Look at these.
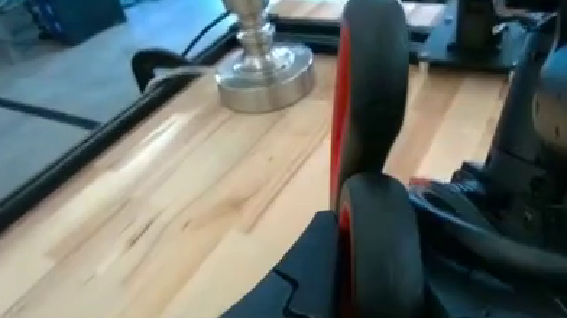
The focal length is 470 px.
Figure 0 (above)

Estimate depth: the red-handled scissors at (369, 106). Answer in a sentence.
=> The distance between the camera and the red-handled scissors at (369, 106) comes out to 8.1 centimetres.
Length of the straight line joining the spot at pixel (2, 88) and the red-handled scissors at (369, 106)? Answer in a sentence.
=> The direct distance between the spot at pixel (2, 88) and the red-handled scissors at (369, 106) works out to 322.6 centimetres.
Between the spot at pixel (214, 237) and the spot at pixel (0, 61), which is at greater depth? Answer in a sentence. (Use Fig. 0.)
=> Of the two, the spot at pixel (214, 237) and the spot at pixel (0, 61), the farther is the spot at pixel (0, 61).
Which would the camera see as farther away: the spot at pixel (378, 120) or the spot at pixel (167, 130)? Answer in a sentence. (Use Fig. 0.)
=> When the spot at pixel (378, 120) and the spot at pixel (167, 130) are compared by camera distance, the farther is the spot at pixel (167, 130).
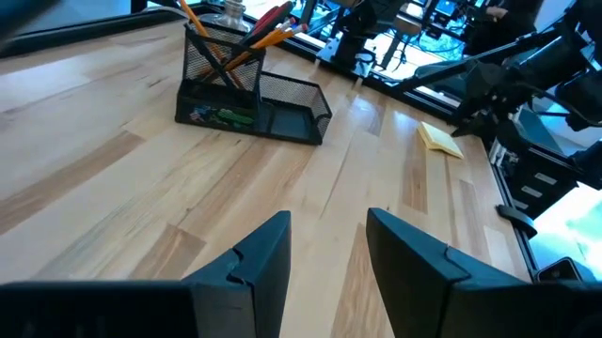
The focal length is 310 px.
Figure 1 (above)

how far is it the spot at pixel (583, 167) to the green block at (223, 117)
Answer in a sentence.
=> The distance of the spot at pixel (583, 167) from the green block at (223, 117) is about 79.2 centimetres.
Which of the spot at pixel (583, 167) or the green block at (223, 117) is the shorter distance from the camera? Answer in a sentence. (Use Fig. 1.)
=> Looking at the spot at pixel (583, 167) and the green block at (223, 117), the camera sits closer to the green block at (223, 117).
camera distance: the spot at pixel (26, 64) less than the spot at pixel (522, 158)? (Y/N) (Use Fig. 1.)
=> Y
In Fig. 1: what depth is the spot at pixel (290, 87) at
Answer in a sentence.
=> The spot at pixel (290, 87) appears at a camera distance of 49.2 centimetres.
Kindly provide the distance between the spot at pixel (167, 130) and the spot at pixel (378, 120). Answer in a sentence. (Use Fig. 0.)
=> distance from the spot at pixel (167, 130) to the spot at pixel (378, 120) is roughly 52.8 centimetres
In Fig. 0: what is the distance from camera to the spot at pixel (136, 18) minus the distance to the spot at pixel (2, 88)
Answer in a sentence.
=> How much farther the spot at pixel (136, 18) is than the spot at pixel (2, 88) from the camera: 54.8 centimetres.
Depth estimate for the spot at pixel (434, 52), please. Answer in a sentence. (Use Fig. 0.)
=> The distance between the camera and the spot at pixel (434, 52) comes out to 56.0 centimetres.
